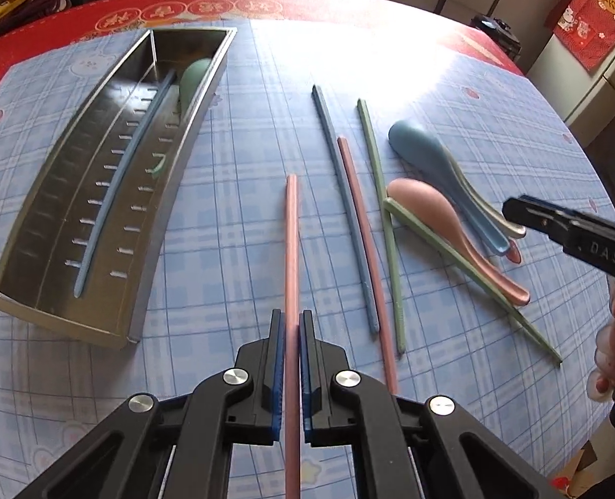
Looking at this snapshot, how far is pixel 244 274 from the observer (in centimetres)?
17.8

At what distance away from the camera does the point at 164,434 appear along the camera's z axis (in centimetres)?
6.0

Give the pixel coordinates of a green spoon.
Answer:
(193,80)

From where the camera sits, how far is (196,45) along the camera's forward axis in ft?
0.786

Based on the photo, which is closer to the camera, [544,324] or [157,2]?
[544,324]

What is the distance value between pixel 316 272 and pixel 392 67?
29.1cm

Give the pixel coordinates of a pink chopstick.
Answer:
[291, 247]

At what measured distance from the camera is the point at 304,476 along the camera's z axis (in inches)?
5.31

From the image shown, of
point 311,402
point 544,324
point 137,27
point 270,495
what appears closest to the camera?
point 311,402

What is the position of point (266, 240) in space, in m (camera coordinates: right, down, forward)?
(-0.025, -0.006, 0.191)

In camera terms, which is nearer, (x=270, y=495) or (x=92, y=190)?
(x=270, y=495)

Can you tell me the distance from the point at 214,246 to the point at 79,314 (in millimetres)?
97

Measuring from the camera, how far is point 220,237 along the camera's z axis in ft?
0.606

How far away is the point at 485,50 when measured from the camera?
0.480 m

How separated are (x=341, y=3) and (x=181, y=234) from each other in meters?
0.503

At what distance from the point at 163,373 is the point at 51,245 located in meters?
0.115

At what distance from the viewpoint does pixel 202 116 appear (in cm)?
20.9

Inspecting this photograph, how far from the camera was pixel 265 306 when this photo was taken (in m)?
0.173

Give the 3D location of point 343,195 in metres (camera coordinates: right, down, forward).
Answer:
(0.026, -0.038, 0.215)

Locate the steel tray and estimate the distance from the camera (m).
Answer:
[44,217], 0.140 m
